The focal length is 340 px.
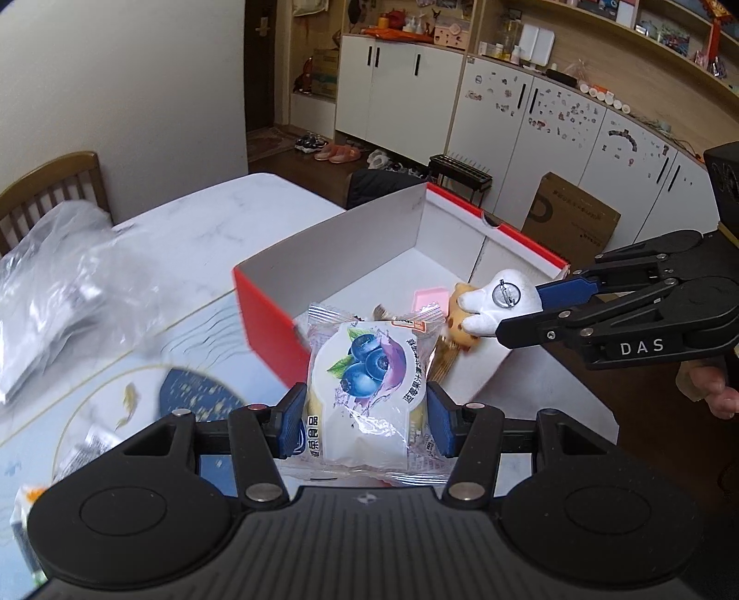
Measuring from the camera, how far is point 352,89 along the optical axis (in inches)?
83.77

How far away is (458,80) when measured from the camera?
1.607 m

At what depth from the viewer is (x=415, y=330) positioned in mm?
150

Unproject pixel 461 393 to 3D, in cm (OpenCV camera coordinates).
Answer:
(9.7, 8.6, 34.0)

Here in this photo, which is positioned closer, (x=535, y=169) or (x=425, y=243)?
(x=425, y=243)

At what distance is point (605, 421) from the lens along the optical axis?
328 mm

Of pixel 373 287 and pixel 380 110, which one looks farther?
pixel 380 110

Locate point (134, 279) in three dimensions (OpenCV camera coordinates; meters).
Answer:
(-0.325, -0.042, 0.406)

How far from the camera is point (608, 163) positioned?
129.1 cm

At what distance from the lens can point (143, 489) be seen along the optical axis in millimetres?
53

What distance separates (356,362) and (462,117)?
202.2cm

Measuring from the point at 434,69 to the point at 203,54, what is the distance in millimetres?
1360

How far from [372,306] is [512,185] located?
169.7 cm

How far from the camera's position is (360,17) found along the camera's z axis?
6.062 feet

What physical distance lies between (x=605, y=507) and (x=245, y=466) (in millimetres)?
76

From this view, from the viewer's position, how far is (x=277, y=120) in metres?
2.798

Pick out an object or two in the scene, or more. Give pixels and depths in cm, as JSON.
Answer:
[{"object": "wrapped blueberry cake", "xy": [367, 379], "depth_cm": 13.5}, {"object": "plush", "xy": [494, 303], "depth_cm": 20.2}]

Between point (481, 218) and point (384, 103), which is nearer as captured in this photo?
point (481, 218)
